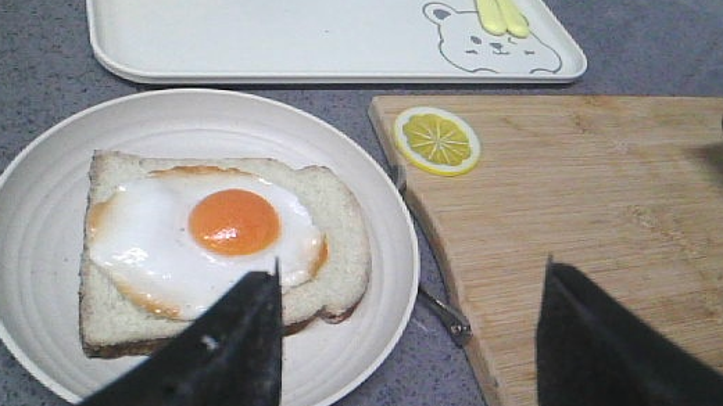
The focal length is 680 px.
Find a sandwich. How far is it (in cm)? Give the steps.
Location: (214, 245)
Edge pixels: (82, 254), (369, 254)
Apparent span = 369 - 82 = 287 px
Real span ≈ 13.2 cm
Depth = focal length · real span / apparent span = 680 · 13.2 / 287 = 31.3 cm
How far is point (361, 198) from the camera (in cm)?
37.7
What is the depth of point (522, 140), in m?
0.460
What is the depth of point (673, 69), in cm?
63.3
